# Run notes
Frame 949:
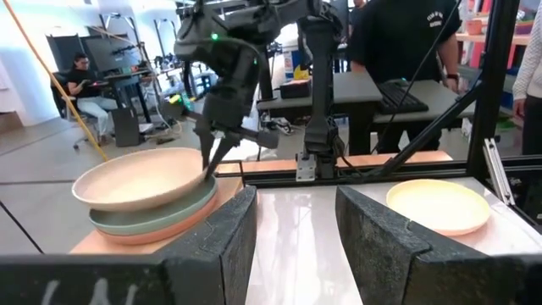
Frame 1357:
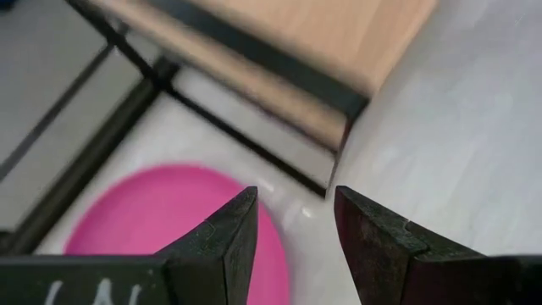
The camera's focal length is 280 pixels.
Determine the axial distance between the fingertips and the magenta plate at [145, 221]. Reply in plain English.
11.7 cm from the fingertips.
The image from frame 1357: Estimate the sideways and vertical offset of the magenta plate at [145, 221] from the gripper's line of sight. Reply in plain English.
Roughly 12.8 cm to the left and 8.7 cm down.
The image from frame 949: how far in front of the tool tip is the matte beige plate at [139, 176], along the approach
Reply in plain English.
About 33.5 cm, forward only.
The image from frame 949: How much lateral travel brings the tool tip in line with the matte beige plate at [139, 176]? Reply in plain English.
24.4 cm to the left, roughly.
